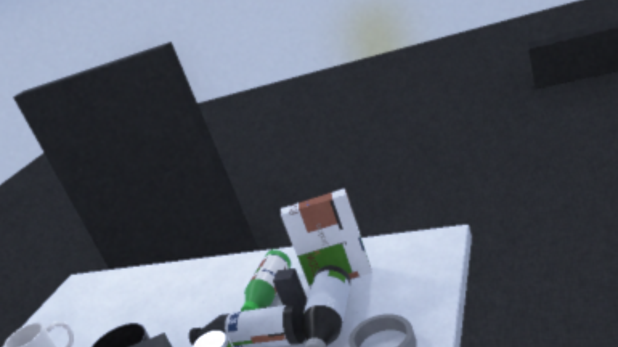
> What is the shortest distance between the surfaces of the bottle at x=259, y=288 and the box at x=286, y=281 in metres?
0.034
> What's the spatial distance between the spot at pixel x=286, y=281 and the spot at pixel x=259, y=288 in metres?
0.083
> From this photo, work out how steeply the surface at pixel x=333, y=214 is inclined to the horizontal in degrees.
90
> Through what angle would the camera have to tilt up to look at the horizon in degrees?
22
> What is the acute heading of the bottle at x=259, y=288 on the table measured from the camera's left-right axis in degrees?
73
